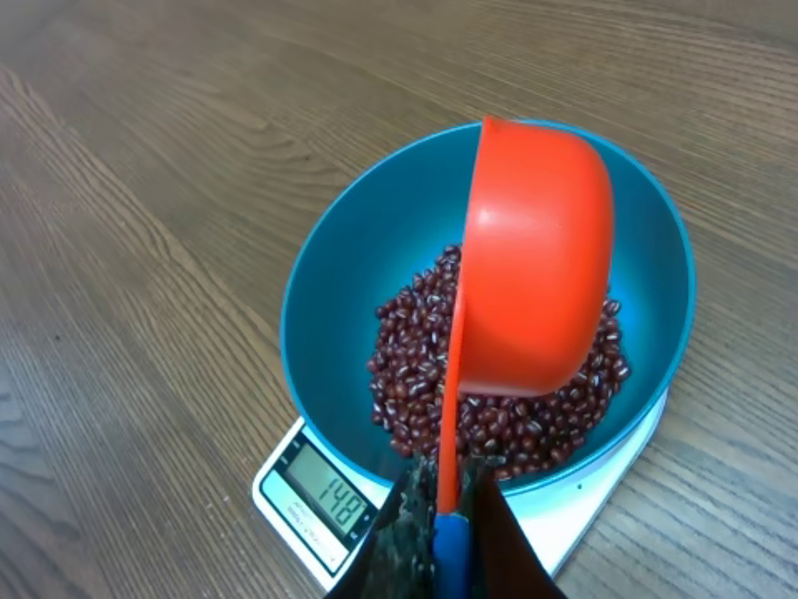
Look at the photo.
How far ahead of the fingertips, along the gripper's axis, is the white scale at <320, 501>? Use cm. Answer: About 13.8 cm.
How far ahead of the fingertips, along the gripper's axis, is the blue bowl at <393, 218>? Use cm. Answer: About 19.4 cm.
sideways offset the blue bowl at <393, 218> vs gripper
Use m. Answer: Should be 0.036 m left.
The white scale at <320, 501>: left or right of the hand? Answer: Left for the white scale at <320, 501>.
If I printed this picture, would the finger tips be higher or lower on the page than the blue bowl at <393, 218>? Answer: In the picture, the finger tips appear lower than the blue bowl at <393, 218>.
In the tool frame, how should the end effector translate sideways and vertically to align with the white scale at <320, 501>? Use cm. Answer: Go 7.4 cm left and 14.2 cm down.
